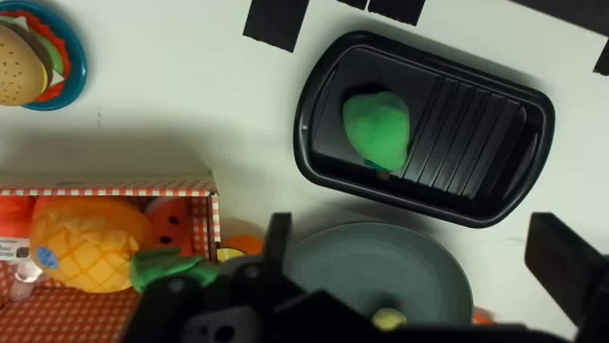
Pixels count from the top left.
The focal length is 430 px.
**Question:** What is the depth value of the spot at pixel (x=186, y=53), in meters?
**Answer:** around 0.421 meters

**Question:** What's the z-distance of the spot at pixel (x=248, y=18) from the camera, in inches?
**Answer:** around 16.2 inches

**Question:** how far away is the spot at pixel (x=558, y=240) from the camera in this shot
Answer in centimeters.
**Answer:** around 13.3 centimeters

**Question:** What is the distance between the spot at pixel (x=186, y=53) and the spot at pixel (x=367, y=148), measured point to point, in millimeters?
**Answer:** around 195 millimeters

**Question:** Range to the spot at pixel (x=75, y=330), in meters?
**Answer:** around 0.441 meters

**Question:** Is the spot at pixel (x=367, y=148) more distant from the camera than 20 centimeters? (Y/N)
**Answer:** Y

